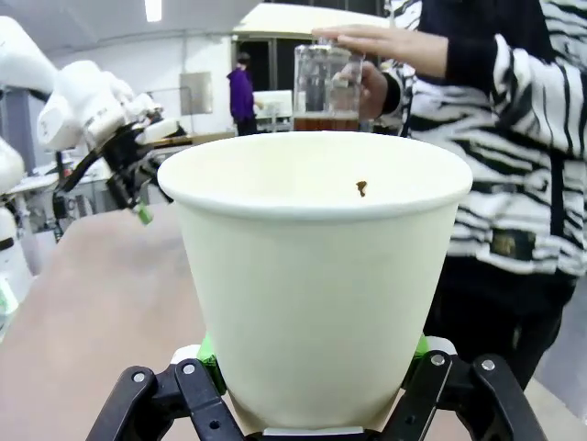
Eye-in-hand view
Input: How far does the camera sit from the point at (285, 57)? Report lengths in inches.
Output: 242.5 in.
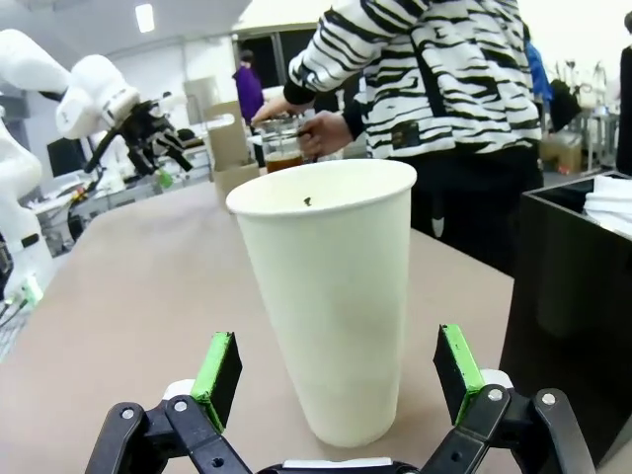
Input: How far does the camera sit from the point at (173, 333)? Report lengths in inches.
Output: 14.0 in.
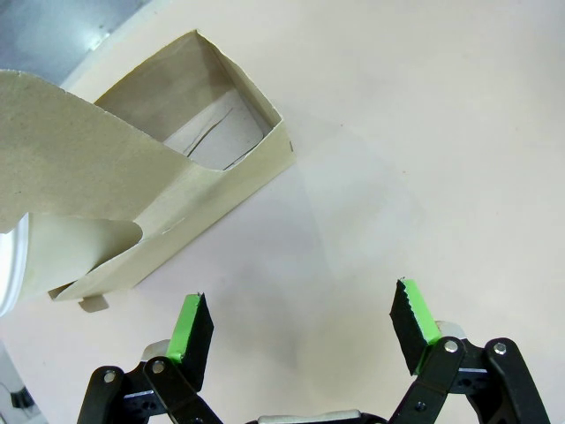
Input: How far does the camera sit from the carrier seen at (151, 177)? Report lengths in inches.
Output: 5.1 in.
